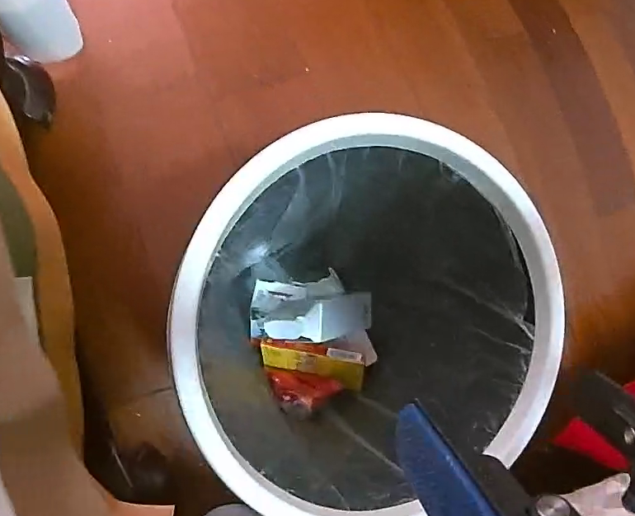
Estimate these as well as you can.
Input: What is the distance between the camera and the surface at [362, 475]?
Output: The estimated depth of the surface at [362, 475] from the camera is 0.330 metres.
Input: how far away is the surface at [453, 79] from the surface at [284, 122]
Output: The direct distance between the surface at [284, 122] and the surface at [453, 79] works out to 0.246 metres.
Input: If you measured straight from the surface at [368, 193] to the surface at [249, 288] with a ruler, what would you get?
Output: In the real scene, the surface at [368, 193] and the surface at [249, 288] are separated by 0.174 metres, point to point.
Input: Which is more close to camera, the surface at [249, 288] or the surface at [453, 79]?
Output: Comparing the surface at [249, 288] with the surface at [453, 79], the nearer to the camera is the surface at [249, 288].
